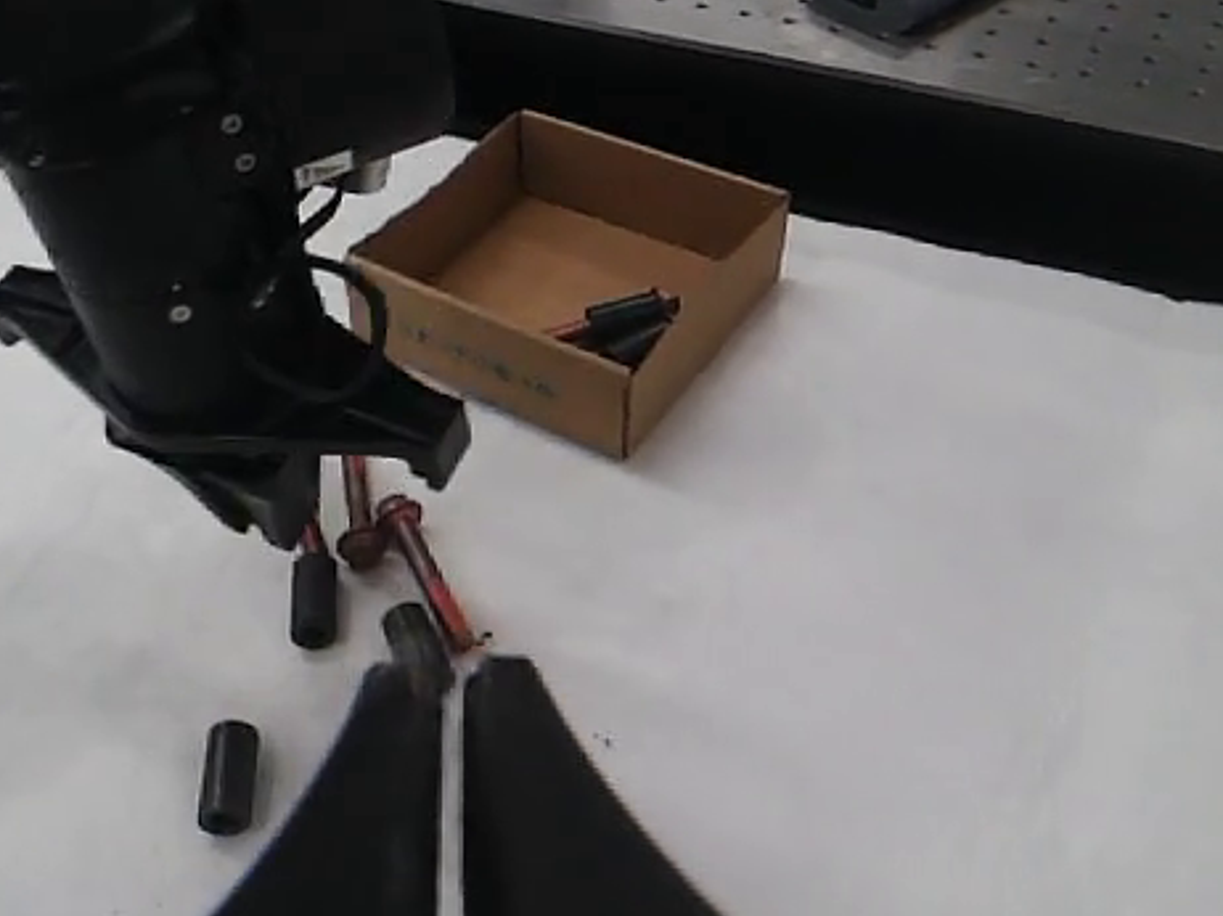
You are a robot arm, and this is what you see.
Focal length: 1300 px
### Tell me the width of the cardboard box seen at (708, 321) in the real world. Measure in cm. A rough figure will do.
16 centimeters

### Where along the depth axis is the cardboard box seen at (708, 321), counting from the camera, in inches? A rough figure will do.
22 inches

